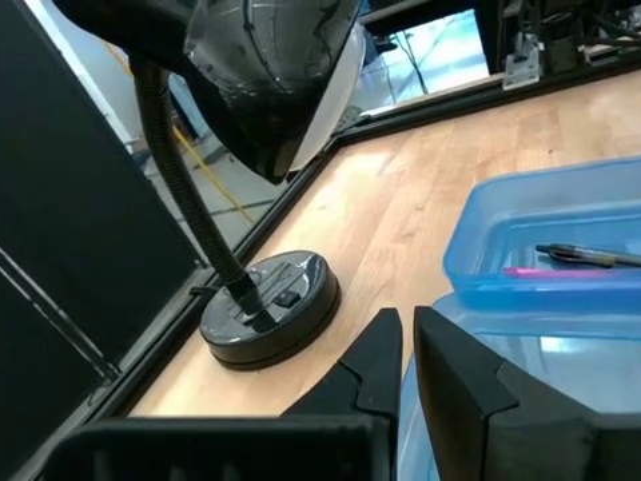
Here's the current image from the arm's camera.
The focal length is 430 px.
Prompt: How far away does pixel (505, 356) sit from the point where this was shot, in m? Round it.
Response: 0.26 m

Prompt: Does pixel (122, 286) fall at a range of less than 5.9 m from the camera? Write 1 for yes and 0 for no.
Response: 1

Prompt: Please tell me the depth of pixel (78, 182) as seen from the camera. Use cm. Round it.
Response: 228 cm

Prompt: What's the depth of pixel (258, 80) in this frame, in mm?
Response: 239 mm

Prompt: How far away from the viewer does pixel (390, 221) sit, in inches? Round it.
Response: 19 in

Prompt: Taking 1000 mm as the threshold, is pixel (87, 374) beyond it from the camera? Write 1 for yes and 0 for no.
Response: 1

